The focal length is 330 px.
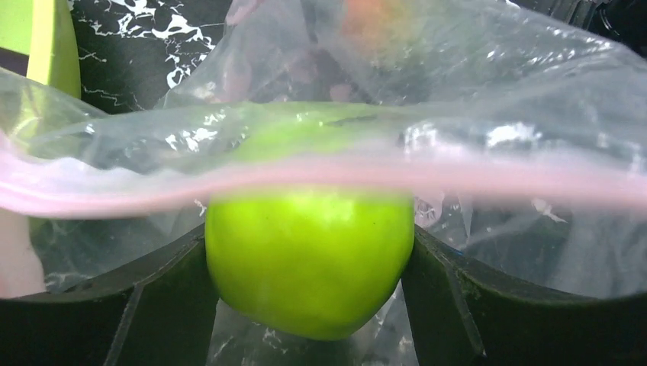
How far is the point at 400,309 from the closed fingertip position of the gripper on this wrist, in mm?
98

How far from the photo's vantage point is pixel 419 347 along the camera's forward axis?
0.114 m

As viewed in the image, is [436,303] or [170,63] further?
[170,63]

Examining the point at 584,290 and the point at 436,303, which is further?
the point at 584,290

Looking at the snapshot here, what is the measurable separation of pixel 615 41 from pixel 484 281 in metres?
0.380

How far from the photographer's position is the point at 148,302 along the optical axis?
76mm

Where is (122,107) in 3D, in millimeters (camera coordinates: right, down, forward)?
(-134, -54, 224)

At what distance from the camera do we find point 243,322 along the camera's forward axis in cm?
18.8

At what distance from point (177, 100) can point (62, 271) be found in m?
0.127

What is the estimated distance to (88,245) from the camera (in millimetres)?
190

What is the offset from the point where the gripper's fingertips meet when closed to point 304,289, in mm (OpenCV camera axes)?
(-2, 12, -53)

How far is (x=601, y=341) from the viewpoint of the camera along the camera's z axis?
0.149 feet

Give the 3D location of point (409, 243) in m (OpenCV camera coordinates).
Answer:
(0.031, 0.020, 0.113)

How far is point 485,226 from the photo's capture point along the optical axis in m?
0.235

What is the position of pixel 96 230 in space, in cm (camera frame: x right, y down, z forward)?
(-13.1, 2.6, 19.3)

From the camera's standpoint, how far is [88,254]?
0.188 m

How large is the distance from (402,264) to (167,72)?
218 millimetres

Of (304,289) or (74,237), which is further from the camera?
(74,237)

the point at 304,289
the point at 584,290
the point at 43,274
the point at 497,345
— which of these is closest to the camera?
the point at 497,345

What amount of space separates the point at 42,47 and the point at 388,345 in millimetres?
232

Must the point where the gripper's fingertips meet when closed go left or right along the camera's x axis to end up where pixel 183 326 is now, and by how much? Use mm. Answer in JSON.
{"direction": "left", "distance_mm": 37}

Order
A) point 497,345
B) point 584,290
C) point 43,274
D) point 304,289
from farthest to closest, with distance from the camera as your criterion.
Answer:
1. point 584,290
2. point 43,274
3. point 304,289
4. point 497,345

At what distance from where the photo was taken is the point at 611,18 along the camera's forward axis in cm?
31.8

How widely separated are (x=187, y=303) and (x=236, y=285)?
15 millimetres

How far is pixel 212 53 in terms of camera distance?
0.246 meters

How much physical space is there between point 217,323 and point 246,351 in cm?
2.3

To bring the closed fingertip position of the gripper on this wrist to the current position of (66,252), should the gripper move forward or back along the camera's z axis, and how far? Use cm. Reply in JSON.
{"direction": "forward", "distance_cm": 3.7}
